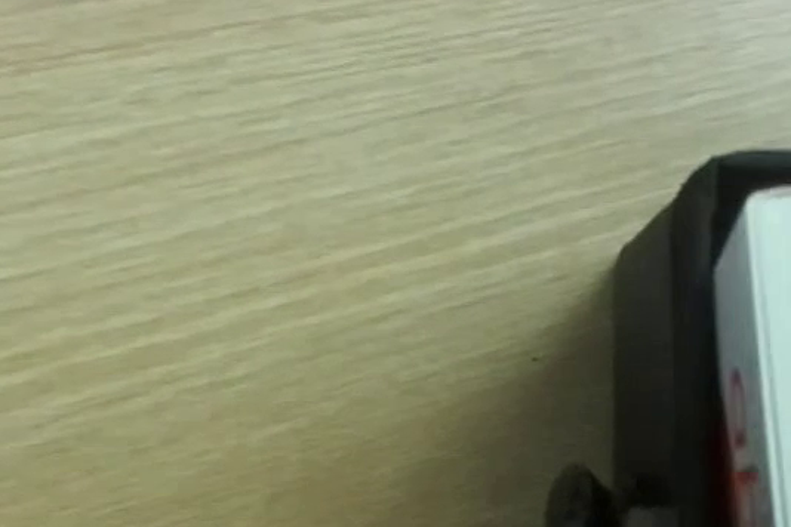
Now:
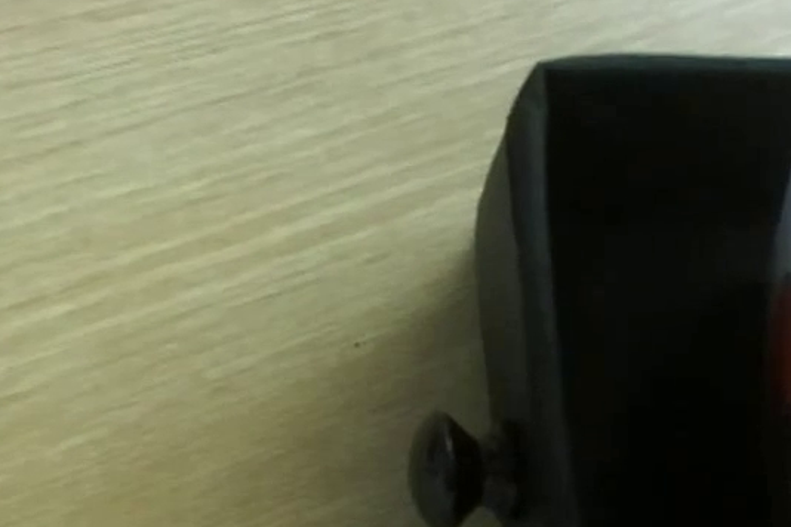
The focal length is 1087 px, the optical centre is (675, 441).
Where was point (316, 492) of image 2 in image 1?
[487, 495]
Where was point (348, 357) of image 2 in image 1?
[526, 371]
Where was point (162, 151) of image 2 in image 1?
[373, 157]
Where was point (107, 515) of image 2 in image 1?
[302, 500]
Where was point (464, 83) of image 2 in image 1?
[654, 112]
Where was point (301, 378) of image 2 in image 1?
[482, 386]
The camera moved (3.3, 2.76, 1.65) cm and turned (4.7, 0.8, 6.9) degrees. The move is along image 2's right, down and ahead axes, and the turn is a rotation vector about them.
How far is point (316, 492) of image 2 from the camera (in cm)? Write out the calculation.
In image 1: (487, 495)
Lens distortion: small
Without the rotation = (487, 495) rotated by (-4.7, -0.8, -6.9) degrees = (483, 608)
Shift in x = 483 - 316 = 167 px
Pixels from centre = 483 - 675 = -192 px
Depth = (focal length * move right - pixels from centre * move ahead) / shift = (1087 * 3.3 - (-192) * 1.65) / 167 = (3587.1 - (-316.8)) / 167 = 3903.9 / 167 = 23.4 cm
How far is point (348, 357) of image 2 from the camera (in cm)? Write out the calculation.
In image 1: (526, 371)
Lens distortion: small
Without the rotation = (526, 371) rotated by (-4.7, -0.8, -6.9) degrees = (509, 479)
Shift in x = 509 - 348 = 161 px
Pixels from centre = 509 - 675 = -166 px
Depth = (focal length * move right - pixels from centre * move ahead) / shift = (1087 * 3.3 - (-166) * 1.65) / 161 = (3587.1 - (-273.9)) / 161 = 3861 / 161 = 24.0 cm
